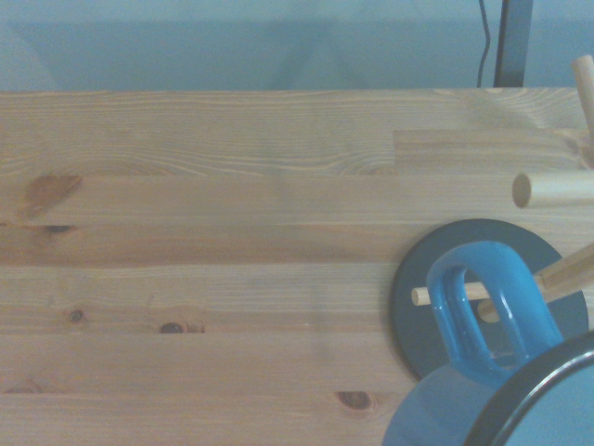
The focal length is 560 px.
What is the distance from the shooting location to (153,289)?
18.79 inches

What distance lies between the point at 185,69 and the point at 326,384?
74.3cm

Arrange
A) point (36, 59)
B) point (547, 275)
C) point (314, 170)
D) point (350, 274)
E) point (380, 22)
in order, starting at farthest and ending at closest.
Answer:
point (36, 59)
point (380, 22)
point (314, 170)
point (350, 274)
point (547, 275)

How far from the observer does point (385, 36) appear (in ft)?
3.096

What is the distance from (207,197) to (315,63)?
58.4 centimetres

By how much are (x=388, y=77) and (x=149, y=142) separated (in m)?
0.635

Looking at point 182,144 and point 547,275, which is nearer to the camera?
point 547,275

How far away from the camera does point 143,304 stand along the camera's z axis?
0.473m

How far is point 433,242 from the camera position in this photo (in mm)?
479

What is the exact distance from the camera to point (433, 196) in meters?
0.503

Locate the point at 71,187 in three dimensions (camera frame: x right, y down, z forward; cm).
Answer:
(-20.0, -3.8, 50.7)

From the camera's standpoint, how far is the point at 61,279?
1.578ft

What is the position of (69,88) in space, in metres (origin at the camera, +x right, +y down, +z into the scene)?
(-0.431, -0.270, 1.086)

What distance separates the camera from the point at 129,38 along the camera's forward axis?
956 mm

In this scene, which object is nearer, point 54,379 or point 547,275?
point 547,275

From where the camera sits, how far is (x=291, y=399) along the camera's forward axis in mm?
448

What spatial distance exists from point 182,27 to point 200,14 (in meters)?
0.045

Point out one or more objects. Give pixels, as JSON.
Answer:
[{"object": "blue handle", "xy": [490, 310]}]
